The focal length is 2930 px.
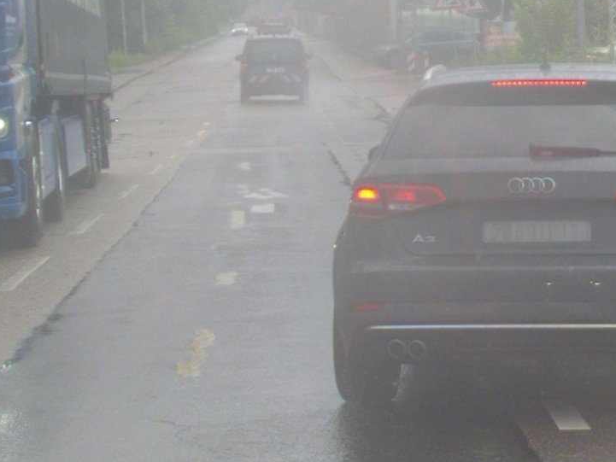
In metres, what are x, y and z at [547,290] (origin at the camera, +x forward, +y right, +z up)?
(11.30, 0.92, -0.23)

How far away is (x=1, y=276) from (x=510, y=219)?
30.5 ft

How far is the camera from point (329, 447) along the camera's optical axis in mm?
11277

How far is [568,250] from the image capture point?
1130 centimetres

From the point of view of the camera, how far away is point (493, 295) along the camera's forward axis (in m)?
11.3

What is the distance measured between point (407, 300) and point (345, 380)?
0.40 metres

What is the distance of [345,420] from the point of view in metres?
11.4

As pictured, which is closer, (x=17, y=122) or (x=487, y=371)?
(x=487, y=371)

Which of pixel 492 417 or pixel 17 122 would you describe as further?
pixel 17 122

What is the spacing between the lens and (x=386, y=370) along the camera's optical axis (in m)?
11.5

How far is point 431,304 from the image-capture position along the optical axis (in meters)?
11.3

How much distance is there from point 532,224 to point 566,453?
896mm

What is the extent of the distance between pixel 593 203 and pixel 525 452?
3.23 feet

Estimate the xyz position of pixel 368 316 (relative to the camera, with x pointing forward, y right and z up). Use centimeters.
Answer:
(1147, 24, -33)

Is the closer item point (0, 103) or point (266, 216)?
point (266, 216)

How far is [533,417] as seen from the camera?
1130 cm

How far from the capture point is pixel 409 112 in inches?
445

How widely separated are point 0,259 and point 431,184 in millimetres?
11446

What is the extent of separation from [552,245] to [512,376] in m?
0.53

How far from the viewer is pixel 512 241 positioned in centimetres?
1146

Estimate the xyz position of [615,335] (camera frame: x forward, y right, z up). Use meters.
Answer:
(11.13, 1.17, -0.39)
